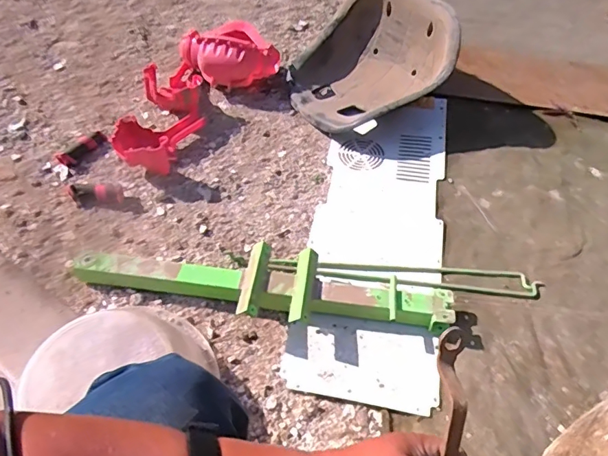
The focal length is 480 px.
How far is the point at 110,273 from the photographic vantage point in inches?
38.16

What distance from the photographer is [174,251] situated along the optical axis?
1.05 meters

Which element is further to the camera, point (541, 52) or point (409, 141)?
point (541, 52)

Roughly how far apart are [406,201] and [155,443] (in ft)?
2.95

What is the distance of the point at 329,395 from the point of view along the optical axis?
873mm

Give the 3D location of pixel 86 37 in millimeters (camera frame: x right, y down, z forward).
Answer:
(-677, -593, 1501)

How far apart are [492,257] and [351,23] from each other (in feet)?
2.45

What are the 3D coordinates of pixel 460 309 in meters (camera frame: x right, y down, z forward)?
(0.320, 0.166, 0.972)

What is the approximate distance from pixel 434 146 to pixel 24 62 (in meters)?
1.20

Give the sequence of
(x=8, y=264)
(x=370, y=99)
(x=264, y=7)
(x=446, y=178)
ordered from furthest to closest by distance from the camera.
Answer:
(x=264, y=7) → (x=370, y=99) → (x=446, y=178) → (x=8, y=264)

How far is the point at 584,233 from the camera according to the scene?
107.6 centimetres

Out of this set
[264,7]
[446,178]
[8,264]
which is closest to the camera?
[8,264]

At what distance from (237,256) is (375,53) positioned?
72.1 cm

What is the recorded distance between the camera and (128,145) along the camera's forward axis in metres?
1.08

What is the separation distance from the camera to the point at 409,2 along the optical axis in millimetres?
1215

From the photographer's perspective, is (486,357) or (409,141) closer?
(486,357)

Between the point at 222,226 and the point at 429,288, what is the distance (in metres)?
0.47

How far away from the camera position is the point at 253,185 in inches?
45.73

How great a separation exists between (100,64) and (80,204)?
0.52 meters

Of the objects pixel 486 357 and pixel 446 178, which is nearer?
pixel 486 357

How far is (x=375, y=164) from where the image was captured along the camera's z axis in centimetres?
120.0

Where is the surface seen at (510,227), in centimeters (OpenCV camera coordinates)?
(47.0, -0.1, 108.2)

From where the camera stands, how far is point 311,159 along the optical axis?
1.21 meters
